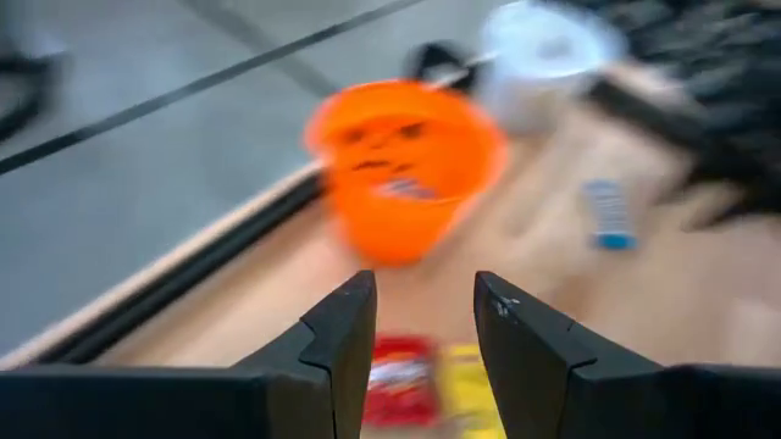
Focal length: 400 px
For the yellow packet at (464, 389) to line up with the gripper, a person would need to move it in this view to the left.
For the yellow packet at (464, 389) to end up where the red packet at (400, 381) is, the camera-frame move is 5.0 cm left, 0.9 cm up and 0.6 cm back.
Vertical direction in the photo, the red packet at (400, 381) to the orange bucket at (403, 165): up.
